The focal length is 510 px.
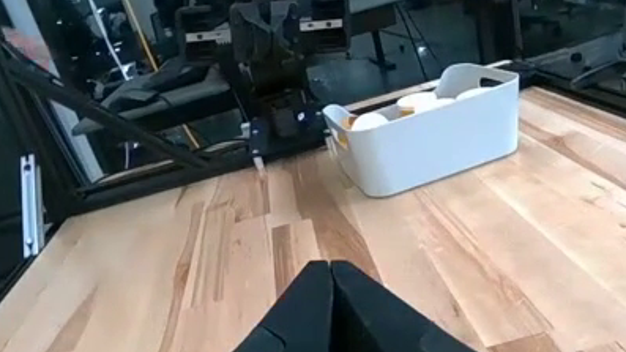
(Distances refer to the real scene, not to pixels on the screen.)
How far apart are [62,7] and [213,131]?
112.99 inches

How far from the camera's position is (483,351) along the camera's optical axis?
1.034 ft

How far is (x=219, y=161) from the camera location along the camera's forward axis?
0.743 meters

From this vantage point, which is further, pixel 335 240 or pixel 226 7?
pixel 226 7

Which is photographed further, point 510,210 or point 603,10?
point 603,10

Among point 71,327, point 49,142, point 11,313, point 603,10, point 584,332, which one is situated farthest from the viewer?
point 603,10

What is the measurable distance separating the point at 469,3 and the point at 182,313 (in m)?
2.491

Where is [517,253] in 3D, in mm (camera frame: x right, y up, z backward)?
(157, -60, -398)

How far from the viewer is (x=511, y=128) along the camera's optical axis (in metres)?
0.546

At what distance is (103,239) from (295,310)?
2.035 feet

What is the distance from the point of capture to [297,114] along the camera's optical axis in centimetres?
73.7

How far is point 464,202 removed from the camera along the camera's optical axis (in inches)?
19.38

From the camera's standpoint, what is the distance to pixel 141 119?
1.068 meters

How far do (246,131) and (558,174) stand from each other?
0.479 m

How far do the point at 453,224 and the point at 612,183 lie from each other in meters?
0.141

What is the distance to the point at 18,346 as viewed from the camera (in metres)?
0.448

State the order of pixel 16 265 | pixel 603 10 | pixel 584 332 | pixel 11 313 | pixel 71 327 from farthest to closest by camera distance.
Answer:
pixel 603 10, pixel 16 265, pixel 11 313, pixel 71 327, pixel 584 332

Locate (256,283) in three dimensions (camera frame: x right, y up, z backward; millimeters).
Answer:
(-51, -95, -449)

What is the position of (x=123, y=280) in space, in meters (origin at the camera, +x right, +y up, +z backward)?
(-0.197, -0.108, -0.517)

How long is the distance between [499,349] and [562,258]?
0.345 feet

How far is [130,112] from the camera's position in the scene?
3.506ft

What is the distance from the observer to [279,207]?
587 mm
